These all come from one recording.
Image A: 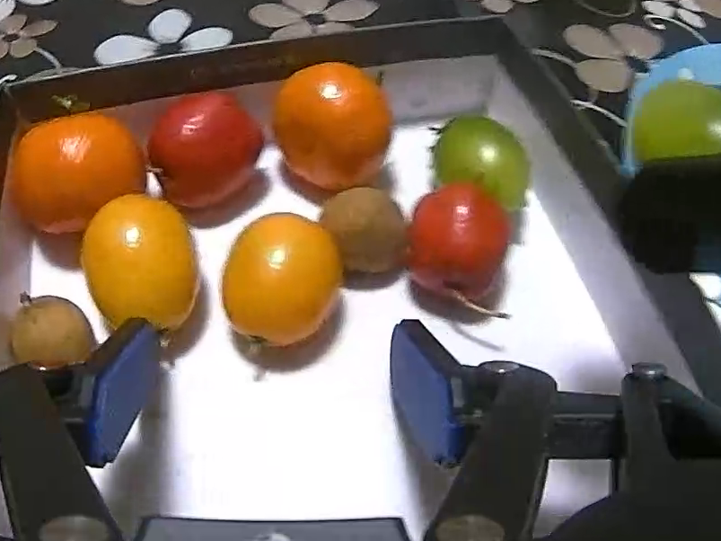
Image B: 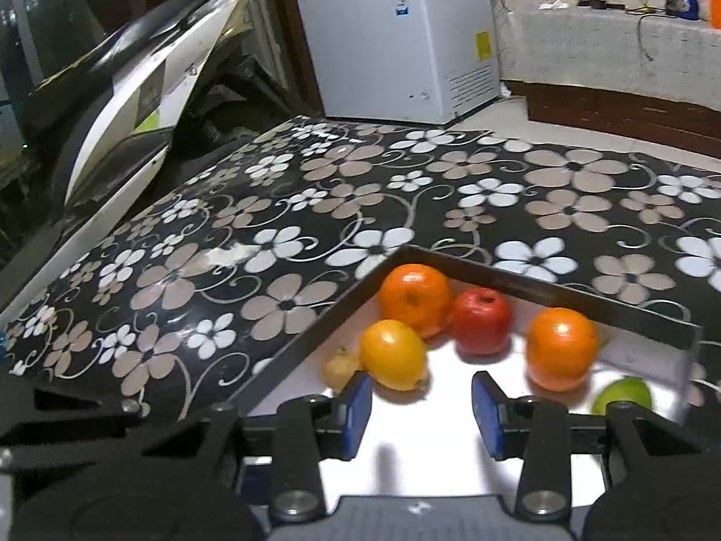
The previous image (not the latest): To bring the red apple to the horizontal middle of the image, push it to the right.
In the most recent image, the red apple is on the right.
